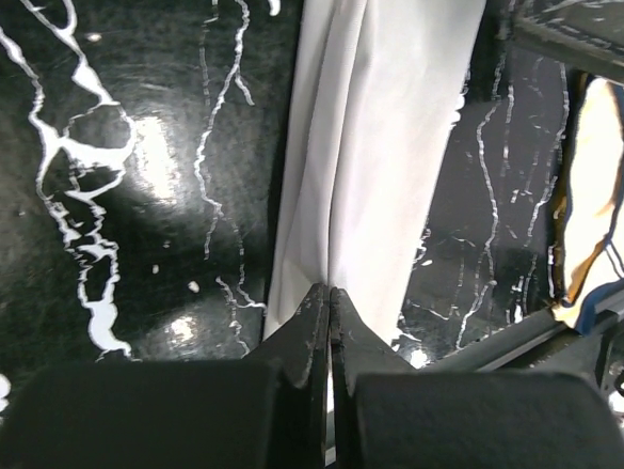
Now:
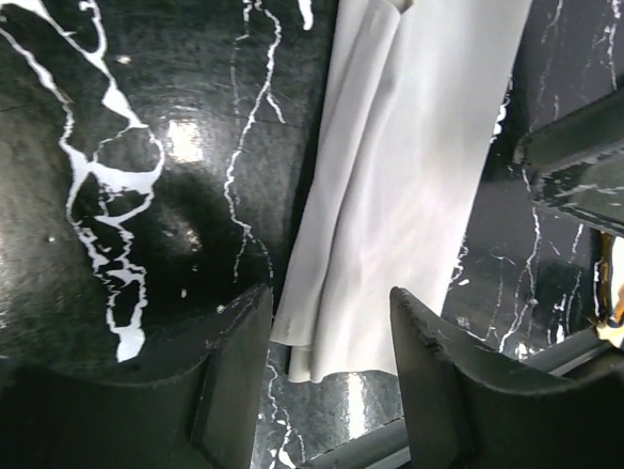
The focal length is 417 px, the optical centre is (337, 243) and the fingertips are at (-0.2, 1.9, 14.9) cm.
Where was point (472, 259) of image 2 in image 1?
[434, 240]
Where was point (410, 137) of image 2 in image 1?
[383, 119]
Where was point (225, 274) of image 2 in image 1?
[197, 250]
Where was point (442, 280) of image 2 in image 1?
[406, 260]
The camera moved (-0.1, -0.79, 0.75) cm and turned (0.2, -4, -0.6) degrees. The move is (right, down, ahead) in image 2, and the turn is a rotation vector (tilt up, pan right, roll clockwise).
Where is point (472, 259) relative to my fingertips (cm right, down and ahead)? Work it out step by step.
Match in image 1: (434, 240)
Lens distortion: small
With the camera's turn undone = (434, 240) rotated by (-0.2, 4, 0.6) degrees = (465, 243)
Disparity in y = 243 - 259 = -16 px
Pixels from centre = 243 - 243 = 0 px
Depth = (focal length * move down - pixels from centre * move ahead) / disparity = (417 * (-0.79) - 0 * 0.75) / (-16) = (-329.43 - 0) / (-16) = -329.43 / (-16) = 20.6 cm
Right of the camera = (x - centre x) * depth / focal length = (472 - 337) * 20.6 / 417 = 6.7 cm
Down from the camera = (y - centre y) * depth / focal length = (259 - 243) * 20.6 / 417 = 0.8 cm
From the fingertips = (right, down, depth) - fingertips = (6.7, 0.8, 20.6) - (-0.2, 1.9, 14.9) = (6.9, -1.1, 5.7) cm
Between the fingers? no
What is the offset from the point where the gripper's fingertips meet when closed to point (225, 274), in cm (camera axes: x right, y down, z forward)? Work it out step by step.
Match in image 1: (197, 250)
Lens distortion: small
With the camera's turn undone = (197, 250) rotated by (-0.2, 4, 0.6) degrees = (229, 250)
Disparity in y = 250 - 274 = -24 px
Pixels from centre = 250 - 243 = 7 px
Depth = (focal length * move down - pixels from centre * move ahead) / disparity = (417 * (-0.79) - 7 * 0.75) / (-24) = (-329.43 - 5.25) / (-24) = -334.68 / (-24) = 13.9 cm
Right of the camera = (x - centre x) * depth / focal length = (225 - 337) * 13.9 / 417 = -3.7 cm
Down from the camera = (y - centre y) * depth / focal length = (274 - 243) * 13.9 / 417 = 1.0 cm
From the fingertips = (right, down, depth) - fingertips = (-3.7, 1.0, 13.9) - (-0.2, 1.9, 14.9) = (-3.5, -0.9, -1.0) cm
Between the fingers? maybe
